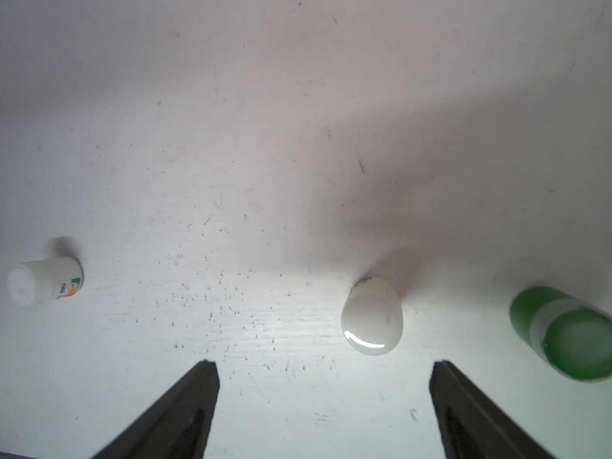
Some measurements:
The estimated depth of point (x=135, y=387) from the camera is 23.5 centimeters.
Point (x=585, y=116) lies at a distance from point (x=61, y=233) of about 39.8 centimeters.
The camera sees point (x=276, y=208) at a depth of 18.6 centimeters.
The range from the camera to point (x=61, y=233) is 25.0 centimeters.
The range from the camera to point (x=585, y=116) is 13.0 centimeters.
Relative to the camera, point (x=365, y=135) sits at a depth of 16.5 centimeters.
